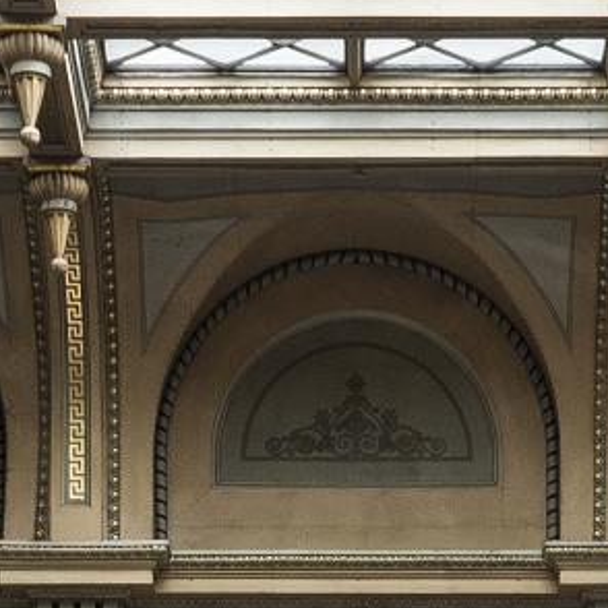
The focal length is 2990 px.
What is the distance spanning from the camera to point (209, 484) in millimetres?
20074

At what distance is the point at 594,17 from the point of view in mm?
16182

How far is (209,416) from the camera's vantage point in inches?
791

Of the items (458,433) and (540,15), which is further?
(458,433)

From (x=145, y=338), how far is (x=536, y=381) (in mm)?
2647

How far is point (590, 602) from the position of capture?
63.7 ft

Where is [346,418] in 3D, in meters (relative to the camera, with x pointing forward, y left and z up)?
(20.14, -0.29, -0.77)

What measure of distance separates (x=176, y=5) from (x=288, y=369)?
4451mm

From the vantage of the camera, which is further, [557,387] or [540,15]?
[557,387]

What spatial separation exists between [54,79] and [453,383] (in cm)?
448

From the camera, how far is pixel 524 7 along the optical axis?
16218 millimetres

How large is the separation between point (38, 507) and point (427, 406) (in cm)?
270

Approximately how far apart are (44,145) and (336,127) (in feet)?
5.92

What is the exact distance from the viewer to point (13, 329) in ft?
64.7

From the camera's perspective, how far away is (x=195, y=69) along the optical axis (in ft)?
61.0

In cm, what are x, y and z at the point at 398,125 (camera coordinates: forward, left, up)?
(1838, -58, 110)

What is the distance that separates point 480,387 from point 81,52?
3998mm

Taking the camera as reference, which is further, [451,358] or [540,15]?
[451,358]

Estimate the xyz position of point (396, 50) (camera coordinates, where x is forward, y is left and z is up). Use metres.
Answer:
(18.29, -0.56, 1.55)

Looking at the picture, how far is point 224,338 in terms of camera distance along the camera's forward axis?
20.2m

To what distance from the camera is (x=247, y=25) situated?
53.5ft
